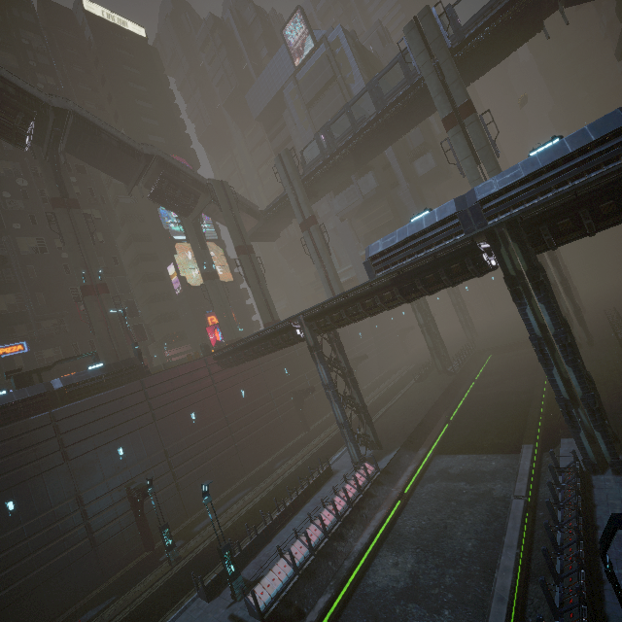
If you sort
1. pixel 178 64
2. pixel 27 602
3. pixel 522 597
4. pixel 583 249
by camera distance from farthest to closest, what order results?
pixel 178 64, pixel 583 249, pixel 27 602, pixel 522 597

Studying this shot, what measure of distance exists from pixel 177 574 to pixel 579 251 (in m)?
73.5

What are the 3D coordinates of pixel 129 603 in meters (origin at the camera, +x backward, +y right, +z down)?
(-17.50, -10.20, 16.43)

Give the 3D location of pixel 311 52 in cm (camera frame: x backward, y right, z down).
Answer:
(-4578, 7, -3798)

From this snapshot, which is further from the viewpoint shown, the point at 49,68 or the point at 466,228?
the point at 49,68

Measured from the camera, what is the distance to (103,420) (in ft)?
76.4

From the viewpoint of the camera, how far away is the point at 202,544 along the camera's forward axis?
20656 millimetres

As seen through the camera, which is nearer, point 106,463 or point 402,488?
point 402,488

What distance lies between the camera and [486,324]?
194 feet

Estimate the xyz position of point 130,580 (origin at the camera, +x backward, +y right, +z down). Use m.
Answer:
(-19.69, -11.41, 17.07)

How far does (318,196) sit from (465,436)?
30.7 metres

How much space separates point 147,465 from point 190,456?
11.2ft

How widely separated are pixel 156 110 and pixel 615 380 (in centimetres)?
6420

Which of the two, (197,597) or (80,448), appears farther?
(80,448)

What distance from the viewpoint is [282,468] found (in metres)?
28.1

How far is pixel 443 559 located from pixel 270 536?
975 centimetres

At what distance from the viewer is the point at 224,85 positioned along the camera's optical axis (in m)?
69.7

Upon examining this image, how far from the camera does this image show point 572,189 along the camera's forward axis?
11.6m

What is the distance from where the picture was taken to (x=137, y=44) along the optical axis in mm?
50406

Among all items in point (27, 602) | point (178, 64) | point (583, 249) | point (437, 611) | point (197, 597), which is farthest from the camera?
point (178, 64)

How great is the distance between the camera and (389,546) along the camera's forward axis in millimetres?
15898

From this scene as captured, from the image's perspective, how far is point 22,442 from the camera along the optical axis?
1994 cm

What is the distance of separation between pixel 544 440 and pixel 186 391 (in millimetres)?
27390
